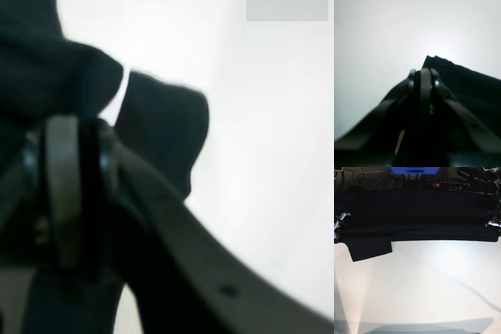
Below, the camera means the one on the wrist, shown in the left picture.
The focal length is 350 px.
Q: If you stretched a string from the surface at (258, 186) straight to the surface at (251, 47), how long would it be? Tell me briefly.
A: approx 75 millimetres
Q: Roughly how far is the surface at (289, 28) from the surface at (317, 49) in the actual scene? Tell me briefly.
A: About 22 millimetres.
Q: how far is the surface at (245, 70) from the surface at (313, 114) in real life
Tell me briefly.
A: approx 50 millimetres
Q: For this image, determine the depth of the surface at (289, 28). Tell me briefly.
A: Roughly 219 millimetres.
